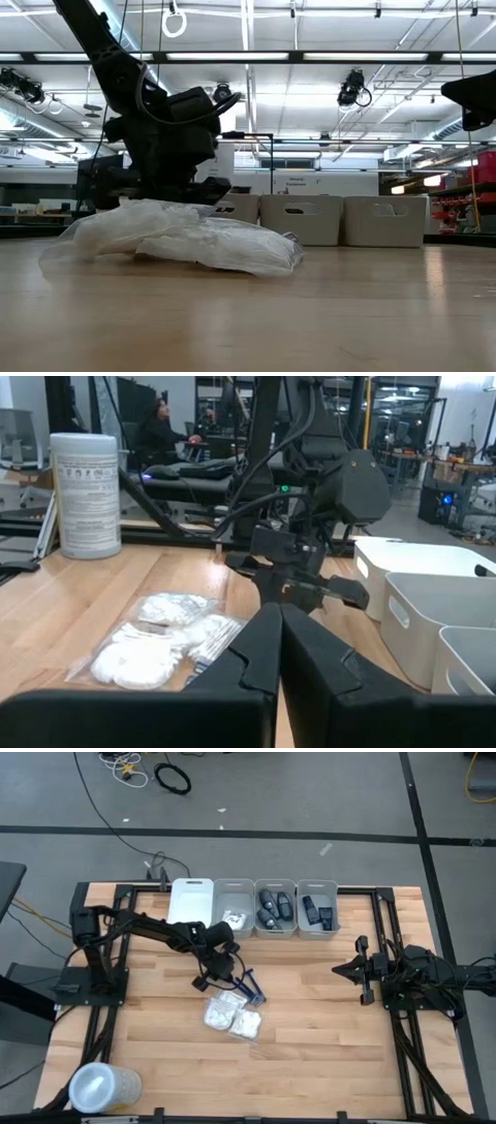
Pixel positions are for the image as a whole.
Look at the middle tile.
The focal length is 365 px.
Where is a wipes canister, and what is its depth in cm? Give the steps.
Pixel: (85, 495)
Edges: (83, 433), (87, 559)
Apparent size = √((87 - 83)² + (559 - 433)²) = 126 px
True size ≈ 21.1 cm
Distance = focal length · true size / apparent size = 365 · 21.1 / 126 = 61.1 cm
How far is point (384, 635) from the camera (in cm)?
44.7
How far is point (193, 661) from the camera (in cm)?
38.4
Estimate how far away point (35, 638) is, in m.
0.404
